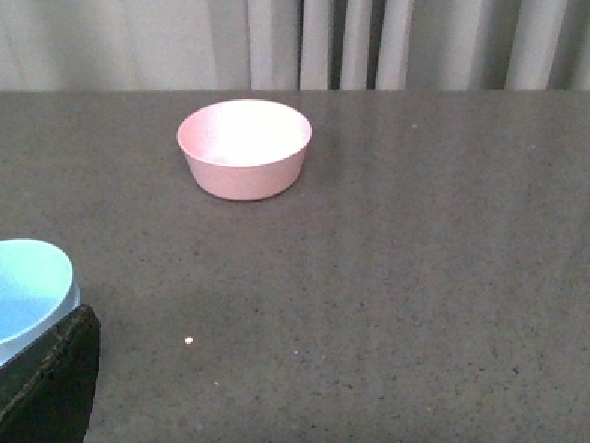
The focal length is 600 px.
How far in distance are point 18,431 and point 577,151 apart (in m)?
0.626

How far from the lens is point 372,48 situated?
27.81 inches

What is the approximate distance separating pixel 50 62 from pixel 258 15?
261 mm

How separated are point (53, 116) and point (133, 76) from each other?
0.109m

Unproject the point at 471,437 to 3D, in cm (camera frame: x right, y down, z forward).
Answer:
(9.9, 12.1, 34.3)

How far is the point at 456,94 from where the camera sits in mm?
722

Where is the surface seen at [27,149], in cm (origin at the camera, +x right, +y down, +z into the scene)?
(-27.6, -7.4, 61.4)

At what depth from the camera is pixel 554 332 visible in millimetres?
405

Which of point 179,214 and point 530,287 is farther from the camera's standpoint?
point 179,214

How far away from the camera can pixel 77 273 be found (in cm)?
45.8

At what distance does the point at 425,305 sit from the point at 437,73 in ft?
1.295

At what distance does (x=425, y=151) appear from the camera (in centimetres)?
60.6

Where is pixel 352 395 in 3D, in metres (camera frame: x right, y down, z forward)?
(0.035, 0.104, 0.366)

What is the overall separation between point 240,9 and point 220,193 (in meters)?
0.257

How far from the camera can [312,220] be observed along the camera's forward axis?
0.510 metres

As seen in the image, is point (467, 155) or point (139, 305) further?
point (467, 155)

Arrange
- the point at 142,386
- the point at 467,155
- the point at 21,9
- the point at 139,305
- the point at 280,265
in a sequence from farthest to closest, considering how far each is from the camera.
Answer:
the point at 21,9 > the point at 467,155 > the point at 280,265 > the point at 139,305 > the point at 142,386

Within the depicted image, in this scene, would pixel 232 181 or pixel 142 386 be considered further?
pixel 232 181

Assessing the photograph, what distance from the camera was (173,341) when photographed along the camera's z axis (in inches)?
15.81

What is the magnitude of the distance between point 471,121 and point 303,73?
0.203m

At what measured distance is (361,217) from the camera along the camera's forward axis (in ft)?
1.684

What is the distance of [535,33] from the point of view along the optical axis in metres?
0.674

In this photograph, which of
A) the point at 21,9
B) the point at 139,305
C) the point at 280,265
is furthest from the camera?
the point at 21,9
